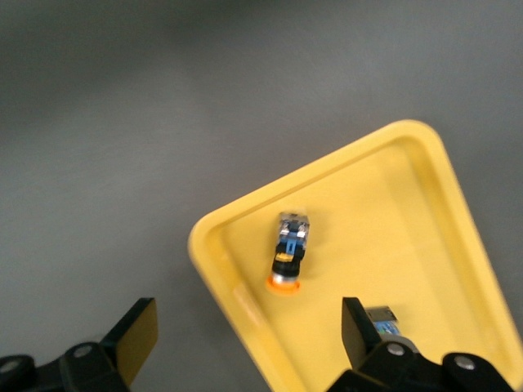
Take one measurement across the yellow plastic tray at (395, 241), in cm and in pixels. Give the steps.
Real size ~ 27.1 cm
Edge pixels: (241, 340), (481, 245)
Size in the image = sqrt((481 - 241)**2 + (340 - 245)**2) = 258 px
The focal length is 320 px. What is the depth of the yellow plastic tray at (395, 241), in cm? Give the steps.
Depth = focal length * real size / size in the image = 320 * 27.1 / 258 = 33.6 cm
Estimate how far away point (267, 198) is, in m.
0.310
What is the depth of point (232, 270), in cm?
35.5
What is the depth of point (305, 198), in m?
0.336
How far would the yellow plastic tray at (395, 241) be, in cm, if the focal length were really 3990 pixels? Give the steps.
Depth = focal length * real size / size in the image = 3990 * 27.1 / 258 = 419.1 cm
